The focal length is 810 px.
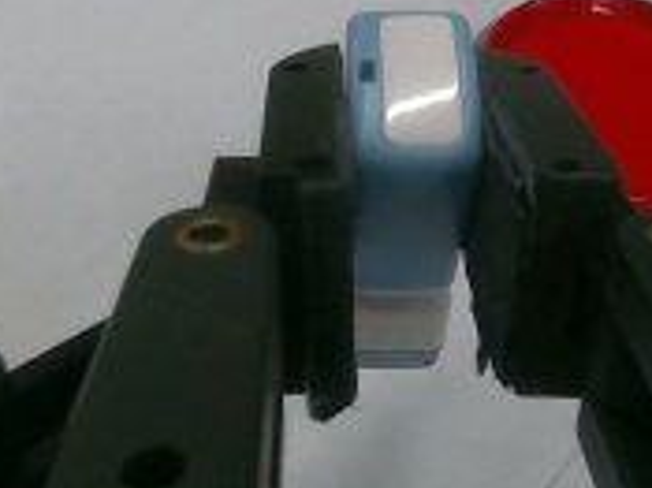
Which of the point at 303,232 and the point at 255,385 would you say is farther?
the point at 303,232

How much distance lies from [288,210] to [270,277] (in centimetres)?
1.3

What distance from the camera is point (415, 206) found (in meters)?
0.103

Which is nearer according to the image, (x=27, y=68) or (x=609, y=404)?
(x=609, y=404)

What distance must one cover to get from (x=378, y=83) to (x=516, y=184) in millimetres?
26

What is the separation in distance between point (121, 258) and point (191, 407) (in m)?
0.133

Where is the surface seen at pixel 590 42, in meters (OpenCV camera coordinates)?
(0.072, -0.055, 0.216)

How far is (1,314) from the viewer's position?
17.7cm

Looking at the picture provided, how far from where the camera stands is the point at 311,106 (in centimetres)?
9.9

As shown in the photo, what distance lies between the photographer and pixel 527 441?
0.168 m

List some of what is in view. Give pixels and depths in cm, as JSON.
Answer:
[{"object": "stamp", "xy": [407, 143], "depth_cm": 9.8}, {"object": "red dish", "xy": [642, 102], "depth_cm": 20.4}]

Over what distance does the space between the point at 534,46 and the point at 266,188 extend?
5.91 inches

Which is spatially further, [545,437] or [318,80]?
[545,437]

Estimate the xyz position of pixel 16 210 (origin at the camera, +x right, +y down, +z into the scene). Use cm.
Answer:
(-7.3, -0.8, 19.2)

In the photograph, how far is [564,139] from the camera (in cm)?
9.0

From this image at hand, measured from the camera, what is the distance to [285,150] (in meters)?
0.089

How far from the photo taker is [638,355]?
73mm

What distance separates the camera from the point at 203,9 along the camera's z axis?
0.760 feet
